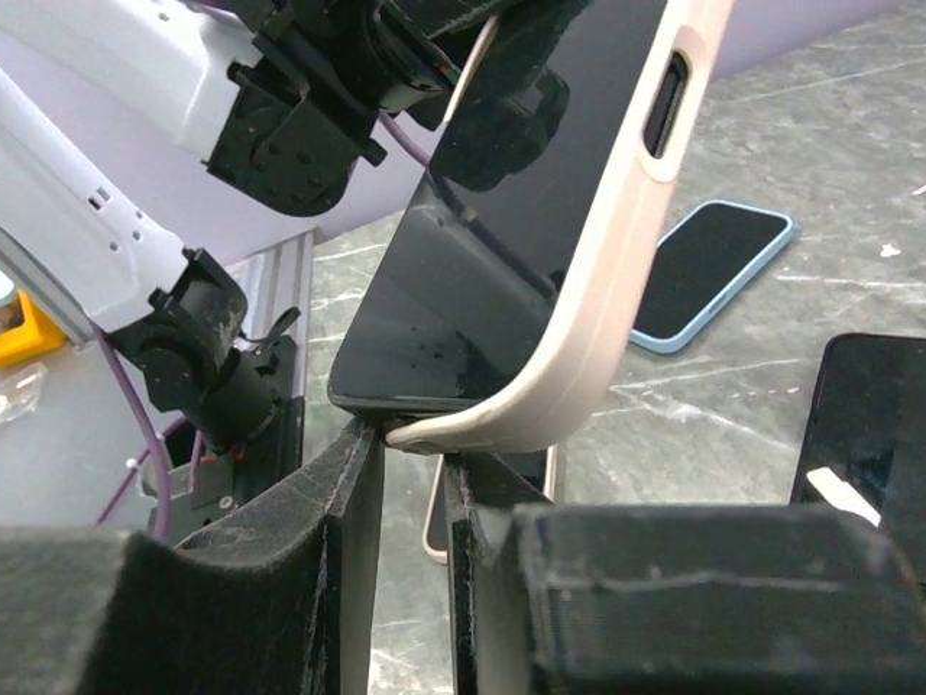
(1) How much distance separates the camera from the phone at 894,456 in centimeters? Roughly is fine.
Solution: approximately 31 cm
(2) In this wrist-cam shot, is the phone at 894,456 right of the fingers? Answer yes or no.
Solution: yes
